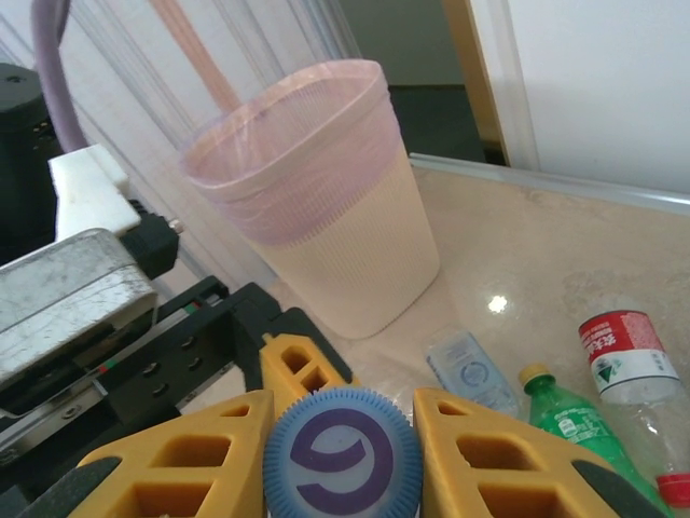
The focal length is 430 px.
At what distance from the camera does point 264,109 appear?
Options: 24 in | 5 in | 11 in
24 in

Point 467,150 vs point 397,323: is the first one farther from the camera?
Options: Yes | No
Yes

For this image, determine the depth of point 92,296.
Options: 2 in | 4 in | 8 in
4 in

